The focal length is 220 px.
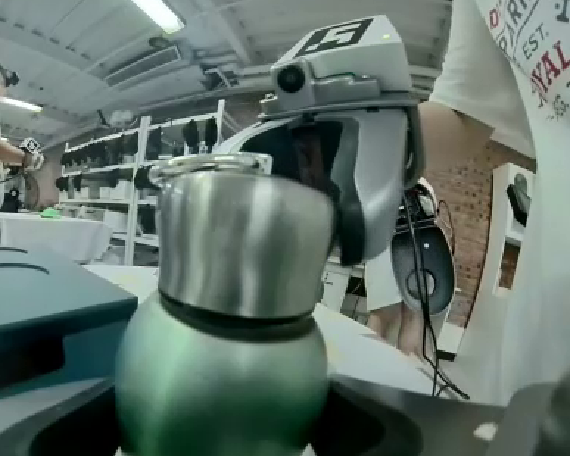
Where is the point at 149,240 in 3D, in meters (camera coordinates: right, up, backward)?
(-1.434, -0.095, -2.075)

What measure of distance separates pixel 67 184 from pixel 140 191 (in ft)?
5.713

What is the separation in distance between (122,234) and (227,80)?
2240 millimetres

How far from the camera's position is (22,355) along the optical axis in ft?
0.159

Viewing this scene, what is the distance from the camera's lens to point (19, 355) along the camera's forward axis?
1.84 inches

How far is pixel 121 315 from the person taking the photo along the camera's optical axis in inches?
4.26

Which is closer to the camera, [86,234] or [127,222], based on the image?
[86,234]

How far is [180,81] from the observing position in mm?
2465

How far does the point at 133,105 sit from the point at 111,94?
41.0cm

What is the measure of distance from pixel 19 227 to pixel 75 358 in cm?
114.0

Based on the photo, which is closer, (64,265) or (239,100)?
(64,265)

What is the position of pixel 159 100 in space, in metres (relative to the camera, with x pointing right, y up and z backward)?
(-1.717, 2.015, -2.834)

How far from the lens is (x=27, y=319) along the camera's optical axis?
55mm

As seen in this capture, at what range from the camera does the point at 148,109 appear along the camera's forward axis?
2.932m

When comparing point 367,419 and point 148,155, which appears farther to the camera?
point 148,155

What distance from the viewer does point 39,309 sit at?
0.065 metres

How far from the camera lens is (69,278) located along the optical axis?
0.117 metres
